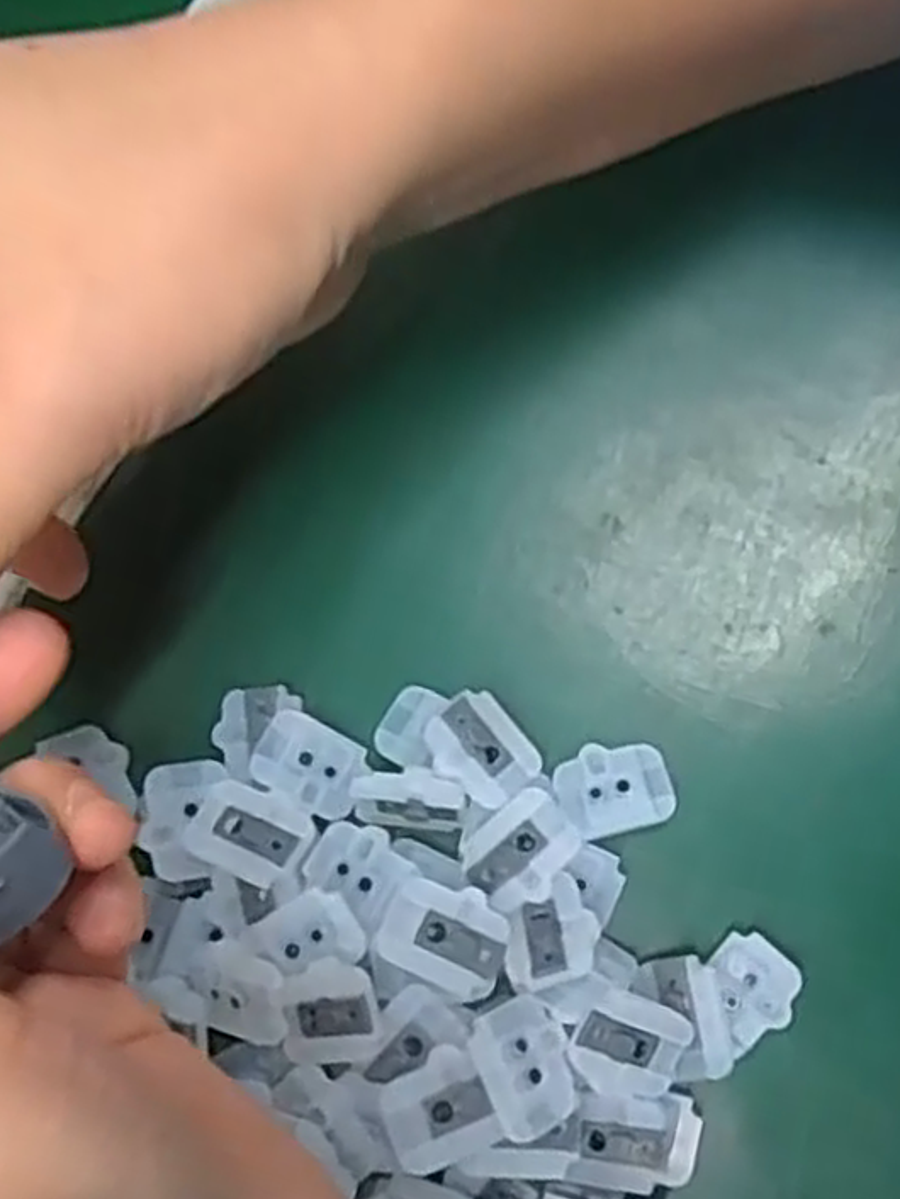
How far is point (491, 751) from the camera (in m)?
0.219
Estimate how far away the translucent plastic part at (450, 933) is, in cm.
20.5
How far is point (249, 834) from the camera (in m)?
0.212
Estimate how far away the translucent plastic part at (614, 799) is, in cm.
22.5
